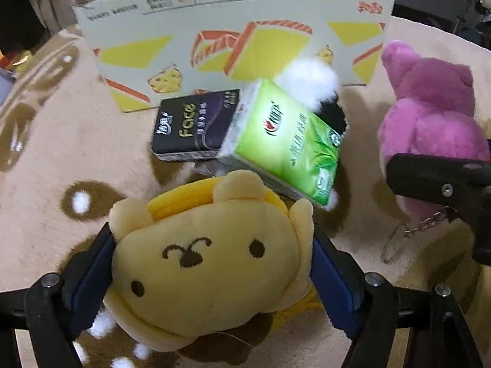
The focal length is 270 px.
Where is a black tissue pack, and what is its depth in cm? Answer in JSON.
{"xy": [194, 132], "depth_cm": 17.7}
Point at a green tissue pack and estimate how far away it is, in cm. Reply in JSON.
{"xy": [283, 149], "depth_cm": 14.3}
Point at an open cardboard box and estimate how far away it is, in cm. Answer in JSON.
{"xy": [237, 17], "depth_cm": 16.2}
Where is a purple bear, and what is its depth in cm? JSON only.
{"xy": [429, 115], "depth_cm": 9.3}
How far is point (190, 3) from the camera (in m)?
0.150
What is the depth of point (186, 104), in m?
0.190
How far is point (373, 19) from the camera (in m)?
0.161
